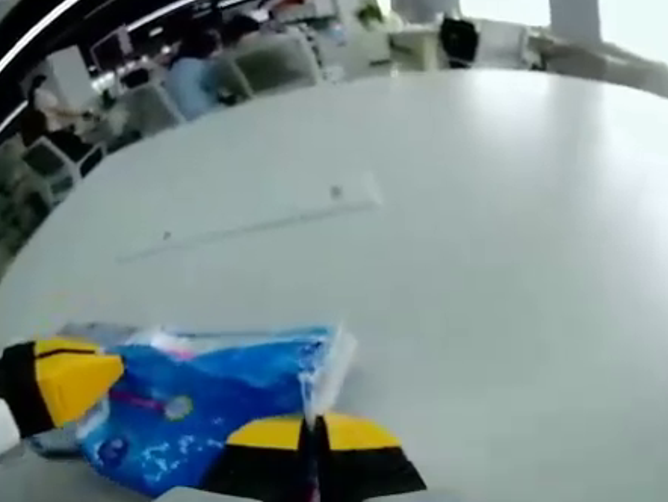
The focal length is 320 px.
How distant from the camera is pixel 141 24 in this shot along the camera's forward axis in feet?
11.019

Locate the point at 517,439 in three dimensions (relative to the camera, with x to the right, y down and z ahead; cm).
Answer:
(10.1, 9.7, 12.8)

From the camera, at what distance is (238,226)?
12.52 inches

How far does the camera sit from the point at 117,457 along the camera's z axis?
101 millimetres

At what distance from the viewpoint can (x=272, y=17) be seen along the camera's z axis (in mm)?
4236

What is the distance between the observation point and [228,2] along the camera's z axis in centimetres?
390.0

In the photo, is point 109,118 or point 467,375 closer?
point 467,375

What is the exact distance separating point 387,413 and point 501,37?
7.580 feet

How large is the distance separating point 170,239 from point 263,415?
0.909 ft

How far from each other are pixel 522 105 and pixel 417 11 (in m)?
4.832

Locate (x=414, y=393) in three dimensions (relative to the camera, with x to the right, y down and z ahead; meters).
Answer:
(0.046, 0.079, 0.162)

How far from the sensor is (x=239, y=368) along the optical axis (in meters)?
0.126

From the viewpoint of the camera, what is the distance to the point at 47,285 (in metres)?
0.325

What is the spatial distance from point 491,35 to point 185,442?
232.2 centimetres

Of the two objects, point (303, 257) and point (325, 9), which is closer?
point (303, 257)

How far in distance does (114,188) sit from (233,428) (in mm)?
622

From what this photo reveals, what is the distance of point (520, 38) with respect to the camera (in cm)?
153.8

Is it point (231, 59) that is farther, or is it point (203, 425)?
point (231, 59)

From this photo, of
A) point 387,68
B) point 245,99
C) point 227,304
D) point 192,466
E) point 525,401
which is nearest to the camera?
point 192,466

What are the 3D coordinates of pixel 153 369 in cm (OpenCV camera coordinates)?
(-8.5, 5.6, 12.7)

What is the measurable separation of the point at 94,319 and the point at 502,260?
0.376 meters

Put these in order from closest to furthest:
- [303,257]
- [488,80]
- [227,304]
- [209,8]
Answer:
[227,304] < [303,257] < [488,80] < [209,8]

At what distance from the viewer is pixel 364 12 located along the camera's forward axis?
2.624m
